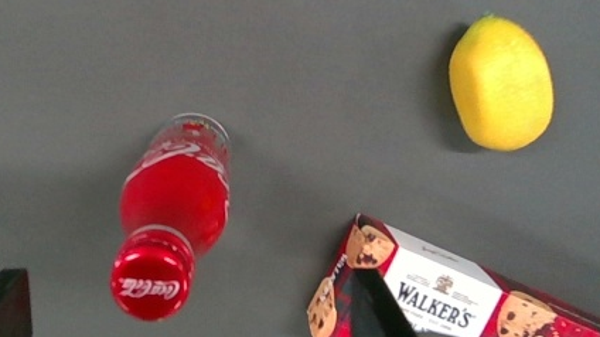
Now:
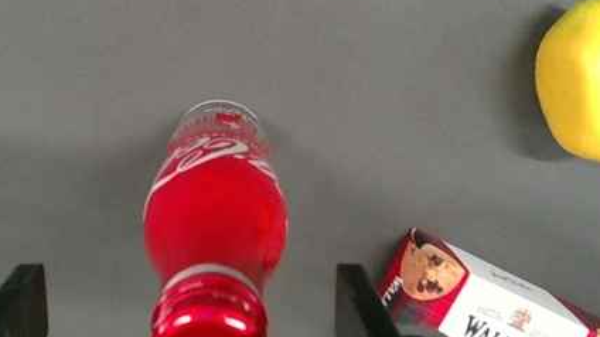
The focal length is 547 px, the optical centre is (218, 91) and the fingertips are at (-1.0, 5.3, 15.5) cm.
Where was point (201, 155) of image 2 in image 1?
[161, 154]
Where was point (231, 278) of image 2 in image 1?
[171, 234]
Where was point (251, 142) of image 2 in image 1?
[205, 144]
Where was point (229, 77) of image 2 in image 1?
[198, 94]
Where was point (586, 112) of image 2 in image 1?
[481, 110]
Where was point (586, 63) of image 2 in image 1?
[478, 70]
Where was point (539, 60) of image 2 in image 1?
[451, 68]
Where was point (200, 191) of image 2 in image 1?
[157, 180]
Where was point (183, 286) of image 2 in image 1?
[135, 237]
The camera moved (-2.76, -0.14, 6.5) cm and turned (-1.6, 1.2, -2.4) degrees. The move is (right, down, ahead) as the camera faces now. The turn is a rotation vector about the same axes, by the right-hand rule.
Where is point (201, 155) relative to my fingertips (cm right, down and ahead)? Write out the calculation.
In image 1: (161, 154)
Lens distortion: small
With the camera's turn undone = (161, 154) rotated by (1.6, -1.2, 2.4) degrees = (147, 136)
Parallax in x = 147 − 201 = -54 px
Pixels from centre = 147 − 218 = -71 px
Depth = (focal length × move right − pixels from centre × move ahead) / parallax = (547 × (-2.76) − (-71) × 6.5) / (-54) = (-1509.72 − (-461.5)) / (-54) = -1048.22 / (-54) = 19.4 cm
Right of the camera = (x − centre x) × depth / focal length = (201 − 218) × 19.4 / 547 = -0.6 cm
Down from the camera = (y − centre y) × depth / focal length = (155 − 91) × 19.4 / 547 = 2.3 cm
From the fingertips = (right, down, depth) − fingertips = (-0.6, 2.3, 19.4) − (-1.0, 5.3, 15.5) = (0.4, -3.0, 3.9) cm
Would closing now pinch that exact spot? no
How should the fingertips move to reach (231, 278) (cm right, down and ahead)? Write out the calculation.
In image 1: (171, 234)
Lens distortion: small
With the camera's turn undone = (171, 234) rotated by (1.6, -1.2, 2.4) degrees = (154, 216)
Parallax in x = 154 − 231 = -77 px
Pixels from centre = 154 − 218 = -64 px
Depth = (focal length × move right − pixels from centre × move ahead) / parallax = (547 × (-2.76) − (-64) × 6.5) / (-77) = (-1509.72 − (-416)) / (-77) = -1093.72 / (-77) = 14.2 cm
Right of the camera = (x − centre x) × depth / focal length = (231 − 218) × 14.2 / 547 = 0.3 cm
Down from the camera = (y − centre y) × depth / focal length = (278 − 91) × 14.2 / 547 = 4.9 cm
From the fingertips = (right, down, depth) − fingertips = (0.3, 4.9, 14.2) − (-1.0, 5.3, 15.5) = (1.3, -0.4, -1.3) cm
Would closing now pinch that exact spot? yes
